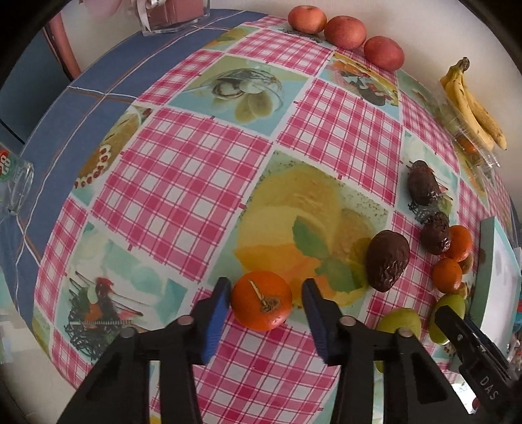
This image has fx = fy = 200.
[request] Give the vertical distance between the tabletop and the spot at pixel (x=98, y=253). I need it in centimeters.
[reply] about 0 centimeters
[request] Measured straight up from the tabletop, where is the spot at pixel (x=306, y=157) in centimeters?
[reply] about 0 centimeters
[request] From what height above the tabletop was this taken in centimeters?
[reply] about 13 centimeters
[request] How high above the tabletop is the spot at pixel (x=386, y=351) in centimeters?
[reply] about 7 centimeters
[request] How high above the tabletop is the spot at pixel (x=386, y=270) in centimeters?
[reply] about 2 centimeters
